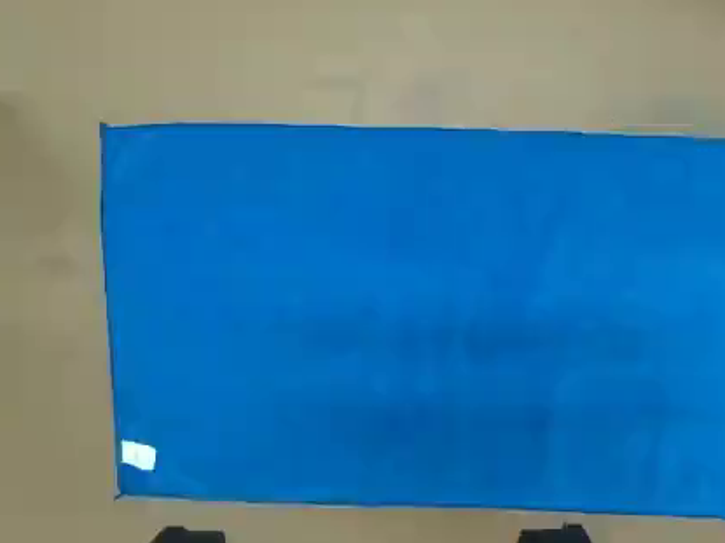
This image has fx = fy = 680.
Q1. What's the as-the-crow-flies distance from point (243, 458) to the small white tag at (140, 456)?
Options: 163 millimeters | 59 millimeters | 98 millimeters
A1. 98 millimeters

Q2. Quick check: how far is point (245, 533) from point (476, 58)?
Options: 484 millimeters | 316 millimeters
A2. 484 millimeters

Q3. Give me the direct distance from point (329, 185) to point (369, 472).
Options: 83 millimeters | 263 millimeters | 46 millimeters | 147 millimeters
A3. 263 millimeters

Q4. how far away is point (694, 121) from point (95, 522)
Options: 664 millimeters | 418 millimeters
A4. 664 millimeters

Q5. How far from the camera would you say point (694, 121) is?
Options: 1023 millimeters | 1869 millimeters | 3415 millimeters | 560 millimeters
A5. 560 millimeters

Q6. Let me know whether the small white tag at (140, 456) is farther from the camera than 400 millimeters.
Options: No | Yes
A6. Yes

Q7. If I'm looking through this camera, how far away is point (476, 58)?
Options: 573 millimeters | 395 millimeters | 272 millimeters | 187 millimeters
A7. 573 millimeters

